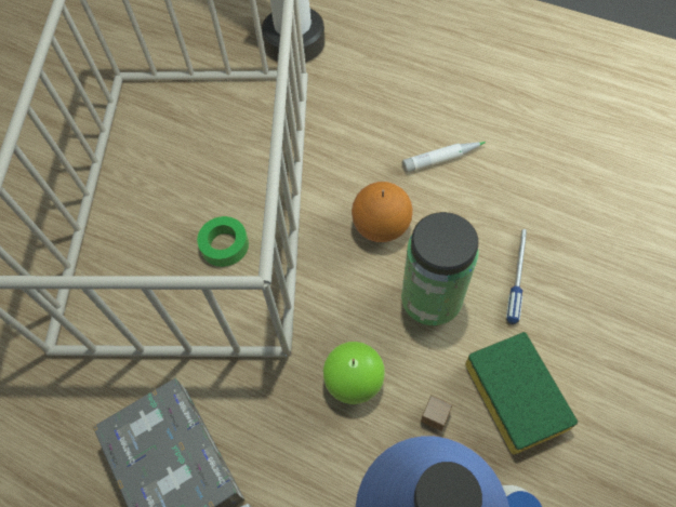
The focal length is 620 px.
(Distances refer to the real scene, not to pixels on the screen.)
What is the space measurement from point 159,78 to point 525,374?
59.4 cm

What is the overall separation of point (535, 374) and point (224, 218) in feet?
1.221

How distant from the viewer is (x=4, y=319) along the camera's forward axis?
1.863 ft

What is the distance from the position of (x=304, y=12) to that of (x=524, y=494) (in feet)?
2.042

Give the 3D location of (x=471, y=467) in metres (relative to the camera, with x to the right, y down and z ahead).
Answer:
(0.072, 0.115, 0.334)

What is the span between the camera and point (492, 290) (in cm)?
67.1

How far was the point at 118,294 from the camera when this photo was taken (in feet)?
2.249

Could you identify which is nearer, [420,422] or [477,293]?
[420,422]

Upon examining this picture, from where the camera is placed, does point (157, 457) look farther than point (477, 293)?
No

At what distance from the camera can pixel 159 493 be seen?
1.764 feet

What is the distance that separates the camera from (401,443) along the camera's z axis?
366 millimetres

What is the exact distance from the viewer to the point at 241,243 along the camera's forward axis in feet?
2.261

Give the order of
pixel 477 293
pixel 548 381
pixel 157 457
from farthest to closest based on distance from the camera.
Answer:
pixel 477 293
pixel 548 381
pixel 157 457

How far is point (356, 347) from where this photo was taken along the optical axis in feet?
1.941

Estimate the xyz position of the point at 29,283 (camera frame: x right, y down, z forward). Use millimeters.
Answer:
(-248, 24, 501)

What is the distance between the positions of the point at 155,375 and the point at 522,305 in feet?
1.288

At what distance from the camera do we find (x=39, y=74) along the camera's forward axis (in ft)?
2.037

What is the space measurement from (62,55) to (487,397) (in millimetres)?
571

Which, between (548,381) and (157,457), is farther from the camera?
(548,381)

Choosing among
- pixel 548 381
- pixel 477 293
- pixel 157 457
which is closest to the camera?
pixel 157 457

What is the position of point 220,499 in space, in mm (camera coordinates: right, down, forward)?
(-101, 212, 533)

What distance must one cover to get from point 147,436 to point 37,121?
0.330 m

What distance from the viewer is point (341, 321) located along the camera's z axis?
2.166 feet
